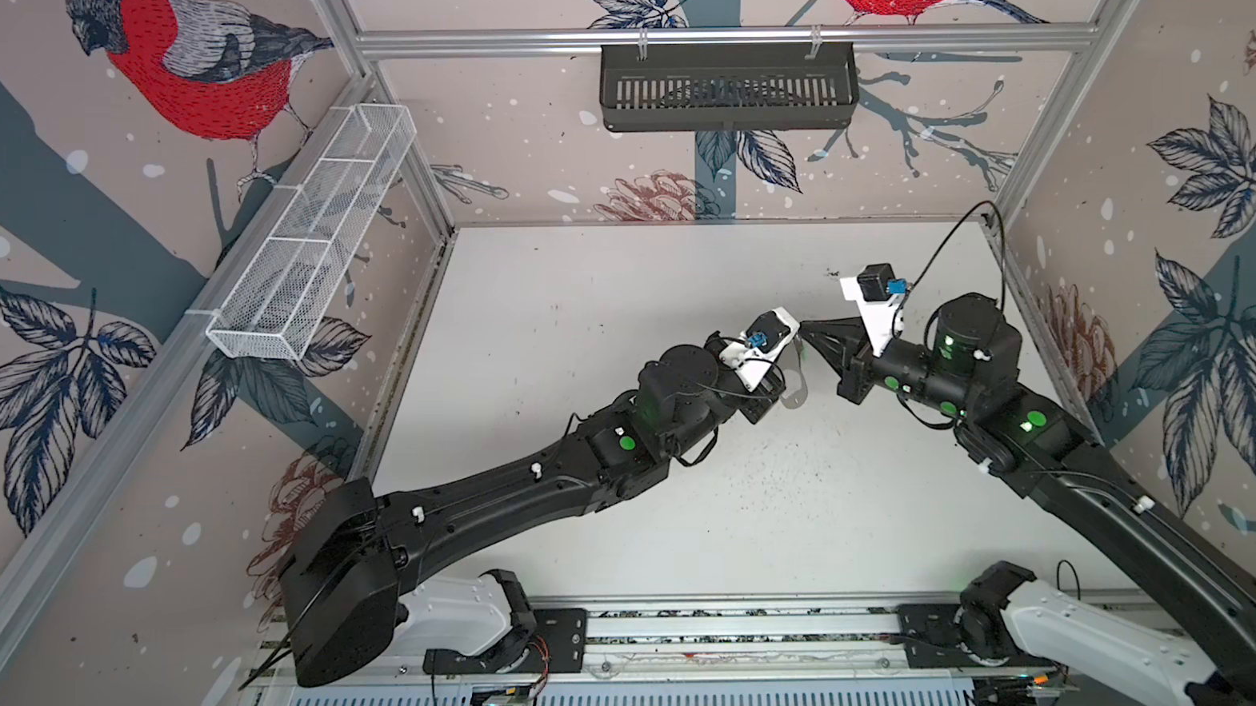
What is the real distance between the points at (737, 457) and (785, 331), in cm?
40.6
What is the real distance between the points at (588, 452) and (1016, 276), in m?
1.029
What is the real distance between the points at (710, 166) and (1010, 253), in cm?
66.4
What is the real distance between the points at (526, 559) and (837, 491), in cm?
46.2
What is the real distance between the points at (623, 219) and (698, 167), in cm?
21.6
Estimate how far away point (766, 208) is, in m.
1.269
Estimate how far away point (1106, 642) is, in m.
0.534
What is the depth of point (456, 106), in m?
1.089
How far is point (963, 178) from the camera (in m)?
1.215
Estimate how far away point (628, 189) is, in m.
1.243
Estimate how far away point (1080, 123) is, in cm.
102.7
